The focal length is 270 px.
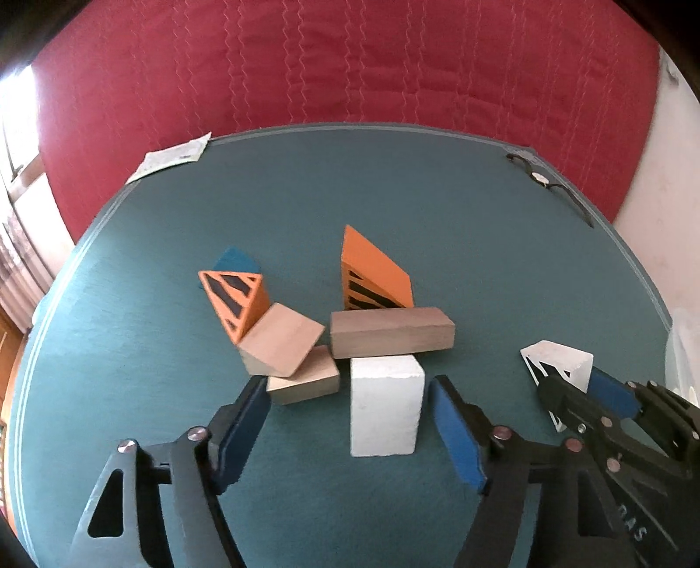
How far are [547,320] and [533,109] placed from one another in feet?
1.685

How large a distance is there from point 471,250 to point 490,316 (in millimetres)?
63

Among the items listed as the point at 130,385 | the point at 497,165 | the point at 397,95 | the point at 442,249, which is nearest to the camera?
the point at 130,385

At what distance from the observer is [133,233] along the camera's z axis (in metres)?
0.210

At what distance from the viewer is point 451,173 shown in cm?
27.8

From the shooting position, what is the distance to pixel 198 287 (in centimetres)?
16.6

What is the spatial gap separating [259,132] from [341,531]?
501 millimetres

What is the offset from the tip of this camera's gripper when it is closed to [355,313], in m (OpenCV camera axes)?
(0.003, -0.032, 0.007)

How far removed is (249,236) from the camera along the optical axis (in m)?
0.198

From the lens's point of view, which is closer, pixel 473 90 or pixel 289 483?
pixel 289 483

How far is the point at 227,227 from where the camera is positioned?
20.6 centimetres

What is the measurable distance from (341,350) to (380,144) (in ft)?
1.032

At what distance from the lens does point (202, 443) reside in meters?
0.066

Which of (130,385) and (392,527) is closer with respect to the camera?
(392,527)

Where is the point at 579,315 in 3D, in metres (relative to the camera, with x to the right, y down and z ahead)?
(0.181, 0.006, 0.158)

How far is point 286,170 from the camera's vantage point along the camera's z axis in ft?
0.874

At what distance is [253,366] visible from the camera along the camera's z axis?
0.111 meters

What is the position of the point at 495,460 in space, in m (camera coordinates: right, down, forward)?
(0.042, 0.045, 0.062)

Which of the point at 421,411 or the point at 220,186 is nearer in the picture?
the point at 421,411

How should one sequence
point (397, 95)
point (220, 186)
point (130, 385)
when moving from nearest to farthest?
point (130, 385), point (220, 186), point (397, 95)

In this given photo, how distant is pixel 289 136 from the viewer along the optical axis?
338 mm

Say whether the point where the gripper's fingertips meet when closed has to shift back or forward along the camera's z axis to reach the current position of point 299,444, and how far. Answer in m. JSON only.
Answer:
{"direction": "back", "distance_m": 0.019}

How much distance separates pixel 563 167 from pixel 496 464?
0.717 m

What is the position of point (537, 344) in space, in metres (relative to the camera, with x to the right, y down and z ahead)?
(0.116, 0.023, 0.139)

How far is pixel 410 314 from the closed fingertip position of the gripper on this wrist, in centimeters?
4.3

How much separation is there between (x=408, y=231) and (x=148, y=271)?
0.714ft

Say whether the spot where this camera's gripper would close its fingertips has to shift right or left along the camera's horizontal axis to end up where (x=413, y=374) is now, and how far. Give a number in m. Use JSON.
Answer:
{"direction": "right", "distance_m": 0.025}
